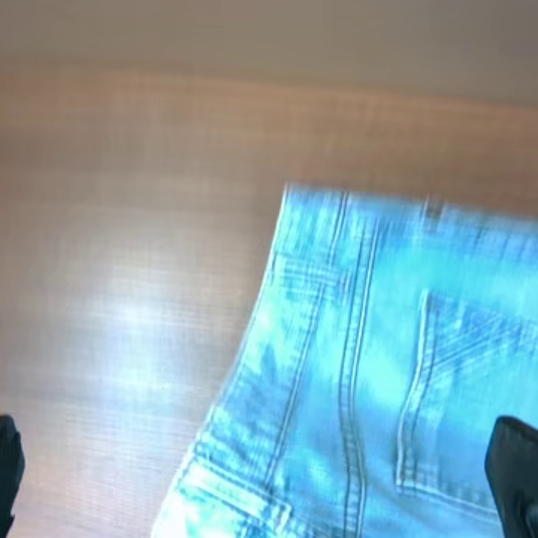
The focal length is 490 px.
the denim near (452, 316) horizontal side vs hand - Right.
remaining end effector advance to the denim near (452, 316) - 7.5 in.
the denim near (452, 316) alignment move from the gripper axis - Right by 4.8 in and down by 3.4 in.
